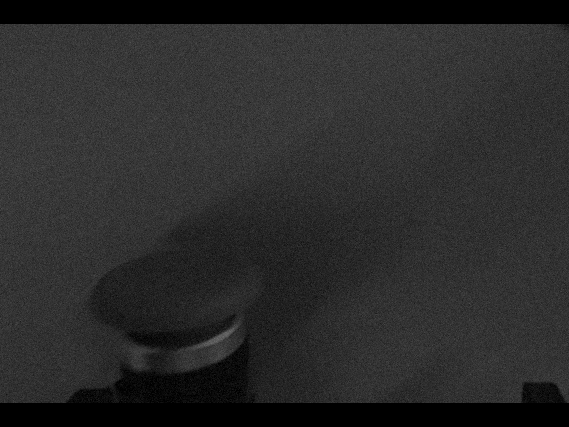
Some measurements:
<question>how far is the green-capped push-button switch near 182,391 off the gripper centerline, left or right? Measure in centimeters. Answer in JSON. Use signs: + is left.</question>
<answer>{"left_cm": 3.1}</answer>
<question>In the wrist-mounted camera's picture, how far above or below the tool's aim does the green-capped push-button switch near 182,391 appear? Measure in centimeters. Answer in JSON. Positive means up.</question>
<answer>{"up_cm": 0.7}</answer>
